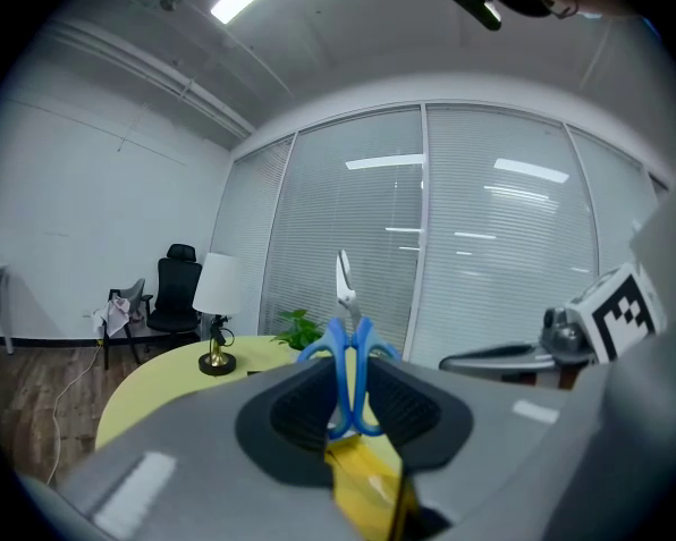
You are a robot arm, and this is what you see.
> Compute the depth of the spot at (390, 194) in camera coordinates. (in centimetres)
91.9 cm.
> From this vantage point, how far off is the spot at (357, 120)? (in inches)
42.6 in.
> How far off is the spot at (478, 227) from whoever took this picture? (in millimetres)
694 mm.
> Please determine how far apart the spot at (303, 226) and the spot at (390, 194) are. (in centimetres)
62.1 cm.
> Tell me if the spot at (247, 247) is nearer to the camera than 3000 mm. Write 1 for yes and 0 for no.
1
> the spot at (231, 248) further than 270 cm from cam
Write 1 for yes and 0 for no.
0
